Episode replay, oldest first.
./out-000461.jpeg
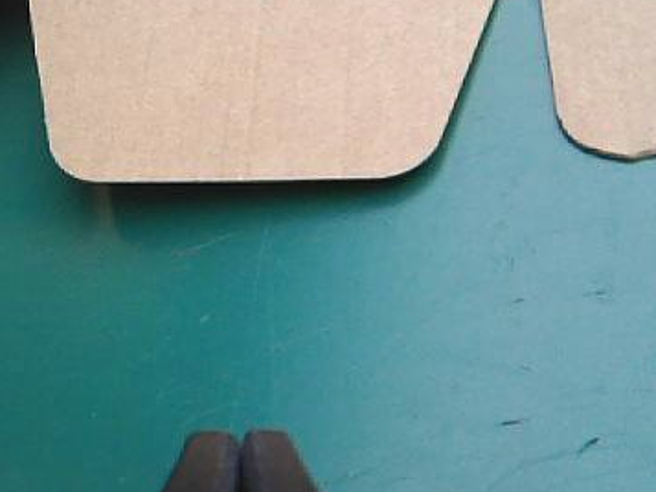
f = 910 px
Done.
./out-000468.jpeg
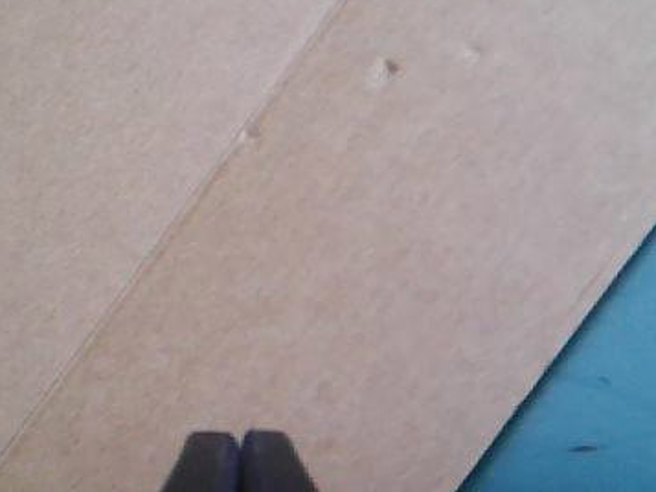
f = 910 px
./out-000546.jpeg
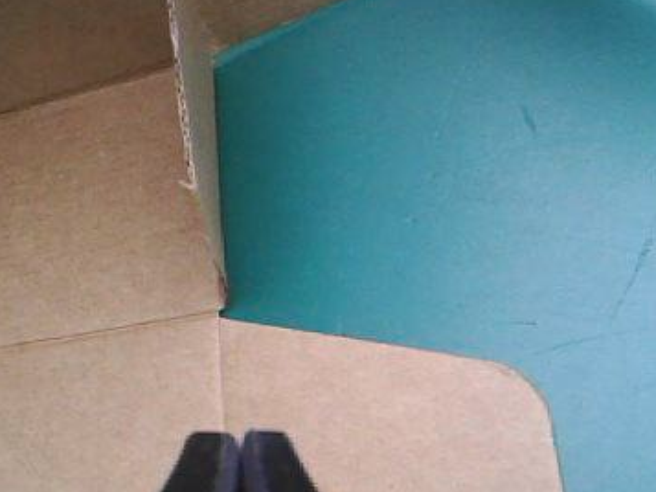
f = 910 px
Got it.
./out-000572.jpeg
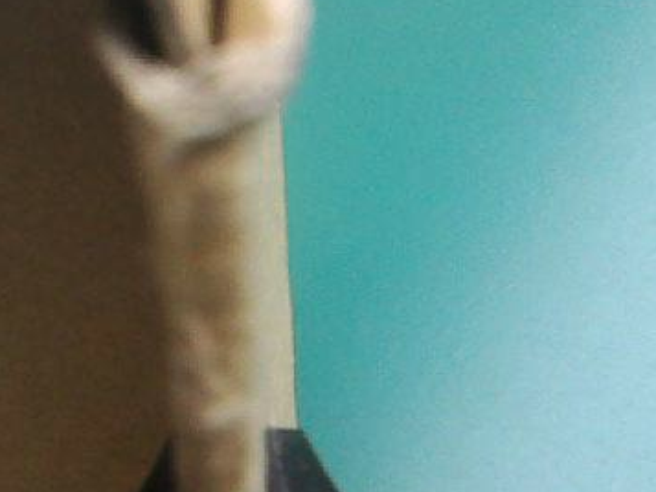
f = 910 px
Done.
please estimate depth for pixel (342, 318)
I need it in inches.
9.9in
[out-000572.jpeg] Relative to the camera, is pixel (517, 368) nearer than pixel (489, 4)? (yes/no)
Yes
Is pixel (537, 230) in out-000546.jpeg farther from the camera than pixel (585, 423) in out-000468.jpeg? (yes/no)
Yes
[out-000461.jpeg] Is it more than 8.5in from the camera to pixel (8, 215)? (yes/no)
Yes
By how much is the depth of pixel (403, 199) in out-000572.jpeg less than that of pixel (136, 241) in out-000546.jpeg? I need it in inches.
2.1in
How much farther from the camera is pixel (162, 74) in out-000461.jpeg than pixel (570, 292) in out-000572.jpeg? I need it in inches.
2.1in
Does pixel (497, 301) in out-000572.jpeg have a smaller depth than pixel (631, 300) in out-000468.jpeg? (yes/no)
No
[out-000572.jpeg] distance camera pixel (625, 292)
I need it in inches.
9.9in
